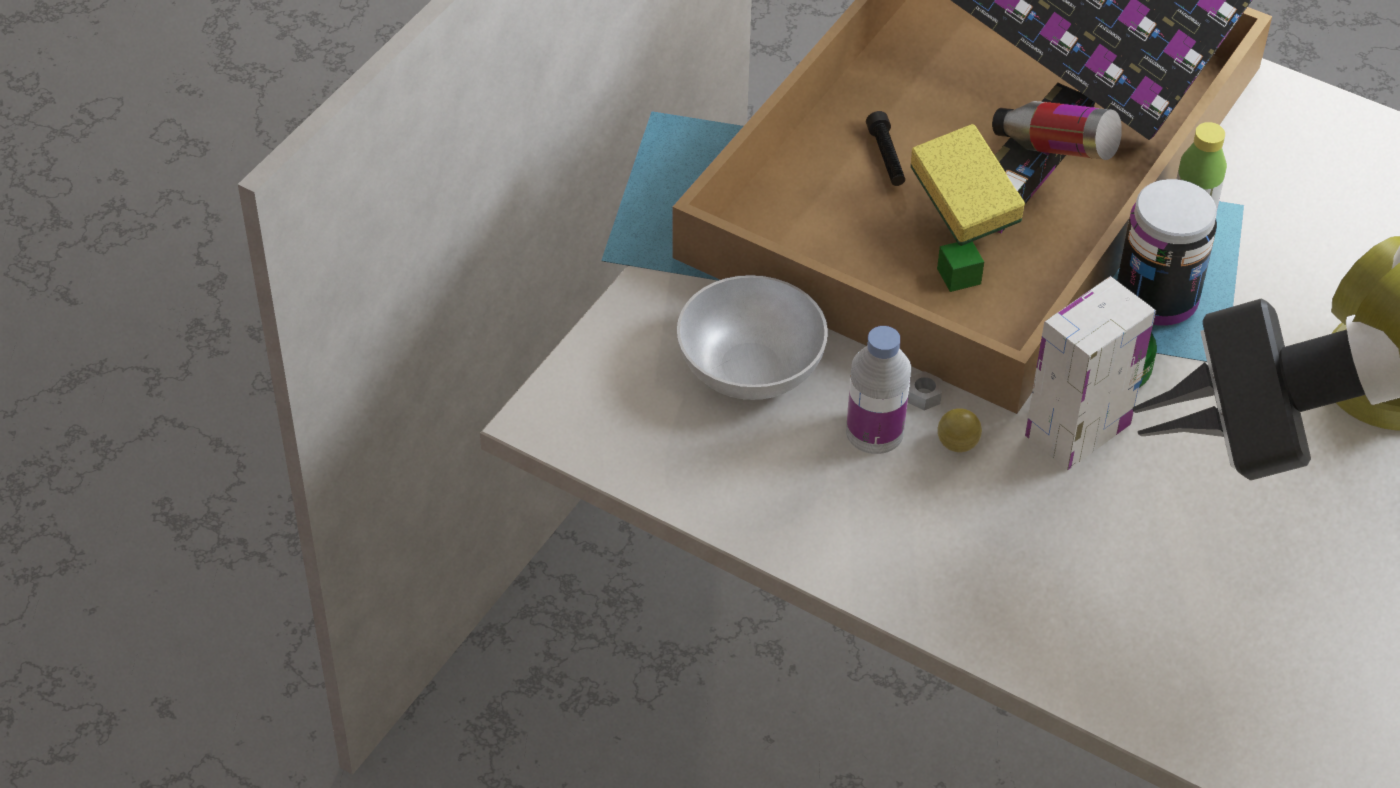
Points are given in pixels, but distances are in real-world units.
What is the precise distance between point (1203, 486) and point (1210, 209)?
10.92 inches

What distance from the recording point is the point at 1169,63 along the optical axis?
2684 mm

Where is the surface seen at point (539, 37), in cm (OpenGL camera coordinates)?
(-17.6, 39.0, -278.1)

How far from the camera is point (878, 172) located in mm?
2722

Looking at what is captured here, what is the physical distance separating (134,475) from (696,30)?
3.305 ft

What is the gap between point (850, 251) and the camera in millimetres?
2644

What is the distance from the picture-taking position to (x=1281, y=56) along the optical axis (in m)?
4.07

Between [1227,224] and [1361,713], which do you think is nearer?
[1361,713]

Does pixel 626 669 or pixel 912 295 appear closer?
pixel 912 295

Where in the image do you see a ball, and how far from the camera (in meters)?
(959, 430), 2.443 meters

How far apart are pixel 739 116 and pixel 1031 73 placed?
0.64 meters

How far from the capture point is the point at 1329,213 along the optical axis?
2.70 metres

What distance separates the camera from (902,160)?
2.73 meters

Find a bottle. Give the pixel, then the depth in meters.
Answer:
[878,393], 2.404 meters

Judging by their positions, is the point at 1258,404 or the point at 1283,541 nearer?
the point at 1258,404

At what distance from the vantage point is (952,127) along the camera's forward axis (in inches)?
109.02

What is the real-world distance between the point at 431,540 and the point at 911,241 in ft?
2.53

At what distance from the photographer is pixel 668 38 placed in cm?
308.2

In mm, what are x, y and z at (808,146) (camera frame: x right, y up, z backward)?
(117, 267, -2747)
